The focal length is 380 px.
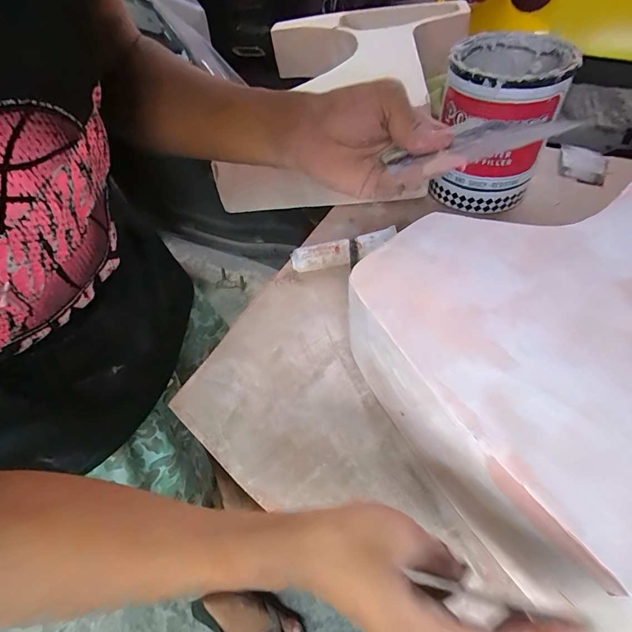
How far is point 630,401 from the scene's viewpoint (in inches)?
10.99

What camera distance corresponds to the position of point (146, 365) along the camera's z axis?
45.1 centimetres

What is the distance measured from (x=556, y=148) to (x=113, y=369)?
0.83 m

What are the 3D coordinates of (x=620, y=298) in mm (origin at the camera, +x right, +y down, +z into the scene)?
(267, -15, 332)

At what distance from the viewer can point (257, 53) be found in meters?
2.38

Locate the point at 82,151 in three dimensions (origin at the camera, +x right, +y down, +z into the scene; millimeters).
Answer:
(-164, -115, 265)

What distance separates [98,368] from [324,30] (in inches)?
44.17

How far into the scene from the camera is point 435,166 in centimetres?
22.6

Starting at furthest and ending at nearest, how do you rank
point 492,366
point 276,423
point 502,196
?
point 502,196 > point 276,423 > point 492,366

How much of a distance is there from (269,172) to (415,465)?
0.48 m

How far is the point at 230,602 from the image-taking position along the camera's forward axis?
87.3 centimetres

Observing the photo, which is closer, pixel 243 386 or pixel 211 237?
pixel 243 386

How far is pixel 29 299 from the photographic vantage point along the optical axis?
0.872 ft

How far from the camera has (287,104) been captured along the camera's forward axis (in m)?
0.31

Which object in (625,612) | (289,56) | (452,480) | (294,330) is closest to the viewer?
(625,612)

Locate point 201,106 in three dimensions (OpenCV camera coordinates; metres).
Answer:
(-0.101, -0.184, 0.332)

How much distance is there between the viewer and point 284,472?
1.271 ft

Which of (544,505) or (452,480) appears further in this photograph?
(452,480)

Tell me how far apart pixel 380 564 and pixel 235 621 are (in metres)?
0.87

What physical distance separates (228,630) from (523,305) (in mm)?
956

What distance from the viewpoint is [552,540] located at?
0.792ft

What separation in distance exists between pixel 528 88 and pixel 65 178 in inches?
20.33

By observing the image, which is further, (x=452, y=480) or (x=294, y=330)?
(x=294, y=330)
